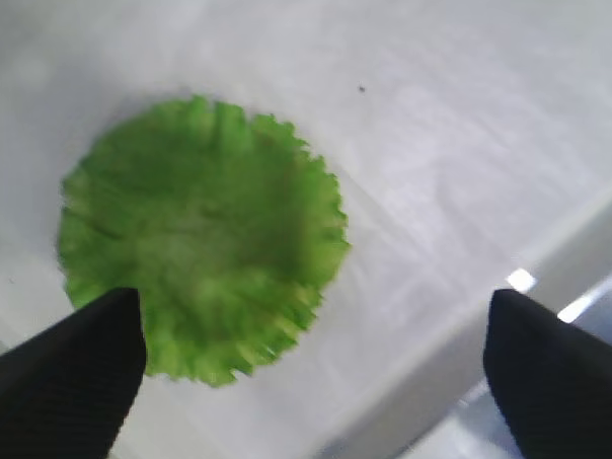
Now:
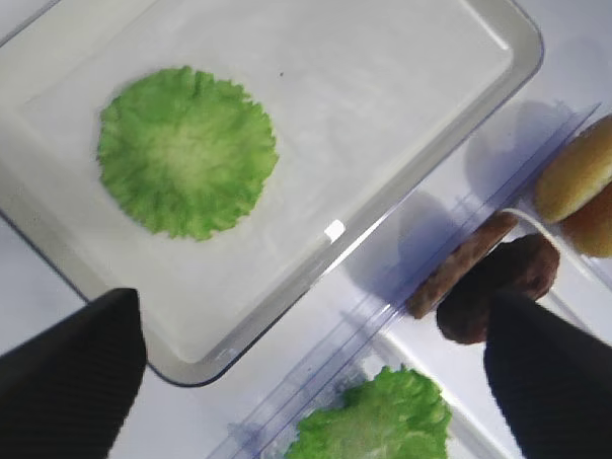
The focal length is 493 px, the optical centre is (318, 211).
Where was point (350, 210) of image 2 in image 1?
[470, 317]
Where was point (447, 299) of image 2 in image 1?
out of view
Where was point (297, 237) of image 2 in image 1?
[382, 362]
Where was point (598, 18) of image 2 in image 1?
out of view
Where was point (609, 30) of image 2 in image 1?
out of view
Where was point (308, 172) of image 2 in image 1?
[399, 256]
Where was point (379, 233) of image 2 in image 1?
hidden
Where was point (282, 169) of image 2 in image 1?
[355, 252]
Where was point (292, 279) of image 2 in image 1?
[374, 426]
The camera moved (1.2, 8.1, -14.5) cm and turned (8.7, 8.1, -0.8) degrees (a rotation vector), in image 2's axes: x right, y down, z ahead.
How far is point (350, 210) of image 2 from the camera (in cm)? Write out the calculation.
In image 1: (470, 317)
Lens distortion: small
Corrected for the turn = (470, 317) rotated by (-8.7, -8.1, 0.8) degrees = (399, 395)
Disparity in y = 395 - 210 = 185 px
Pixels from centre = 395 - 211 = 184 px
Depth = (focal length · move down - pixels from centre · move ahead) / disparity = (493 · 8.1 - 184 · (-14.5)) / 185 = (3993.3 - (-2668)) / 185 = 6661.3 / 185 = 36.0 cm
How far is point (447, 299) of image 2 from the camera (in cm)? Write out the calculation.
In image 1: out of view, so can't triangulate
Depth ≈ 31.3 cm
